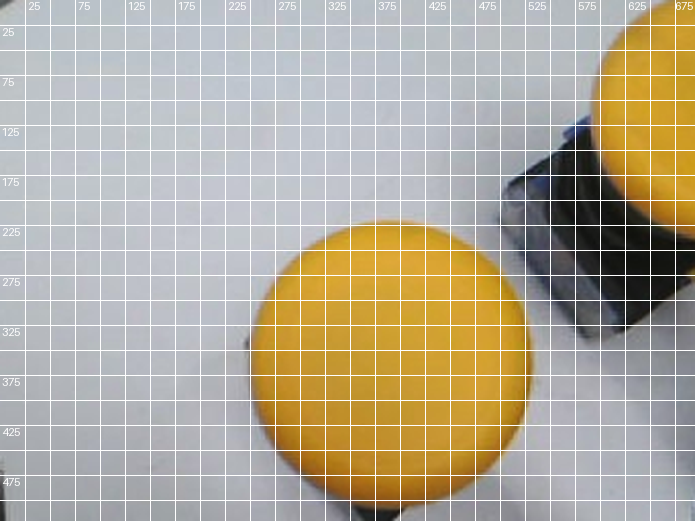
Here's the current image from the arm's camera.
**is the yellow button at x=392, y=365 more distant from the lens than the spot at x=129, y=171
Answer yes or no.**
no

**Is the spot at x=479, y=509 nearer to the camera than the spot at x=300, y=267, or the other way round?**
the spot at x=300, y=267

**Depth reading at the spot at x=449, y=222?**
about 21.4 cm

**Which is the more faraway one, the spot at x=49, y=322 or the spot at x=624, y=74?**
the spot at x=49, y=322

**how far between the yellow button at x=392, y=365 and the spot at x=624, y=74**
about 5.6 cm

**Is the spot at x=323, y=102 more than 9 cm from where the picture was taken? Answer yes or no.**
yes

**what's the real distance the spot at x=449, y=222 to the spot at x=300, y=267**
about 8.5 cm

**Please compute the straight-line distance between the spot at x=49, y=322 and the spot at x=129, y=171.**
about 3.6 cm

